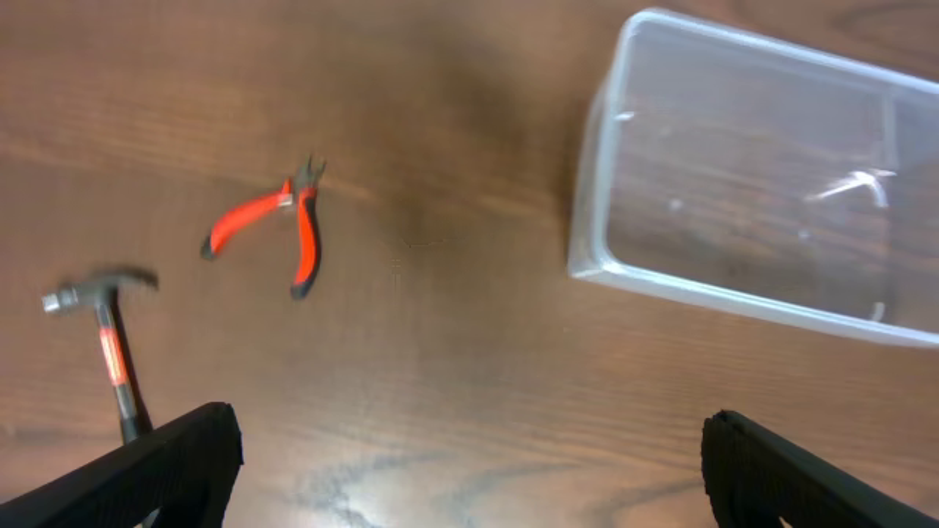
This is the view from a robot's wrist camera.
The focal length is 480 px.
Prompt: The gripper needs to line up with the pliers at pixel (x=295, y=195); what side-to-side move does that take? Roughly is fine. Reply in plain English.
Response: To line the gripper up with the pliers at pixel (x=295, y=195), it needs to move 14 cm to the left.

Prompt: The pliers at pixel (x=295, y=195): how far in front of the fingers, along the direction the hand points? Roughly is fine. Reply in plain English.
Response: Only counting the approach direction, the pliers at pixel (x=295, y=195) is forward of the fingertip plane by 28 cm.

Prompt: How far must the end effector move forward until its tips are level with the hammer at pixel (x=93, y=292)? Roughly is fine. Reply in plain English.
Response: Only counting the approach direction, the hammer at pixel (x=93, y=292) is forward of the fingertip plane by 22 cm.

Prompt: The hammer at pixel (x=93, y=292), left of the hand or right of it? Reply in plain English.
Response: Measured against the claw, the hammer at pixel (x=93, y=292) lies left.

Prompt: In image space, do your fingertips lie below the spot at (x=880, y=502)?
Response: No.

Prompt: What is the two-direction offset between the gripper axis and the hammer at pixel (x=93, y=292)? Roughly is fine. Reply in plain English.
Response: To line the gripper up with the hammer at pixel (x=93, y=292) in its own frame, it should move 27 cm to the left and 9 cm down.

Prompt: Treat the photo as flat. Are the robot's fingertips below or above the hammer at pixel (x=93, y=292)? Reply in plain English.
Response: The robot's fingertips appear below the hammer at pixel (x=93, y=292) in the photo.

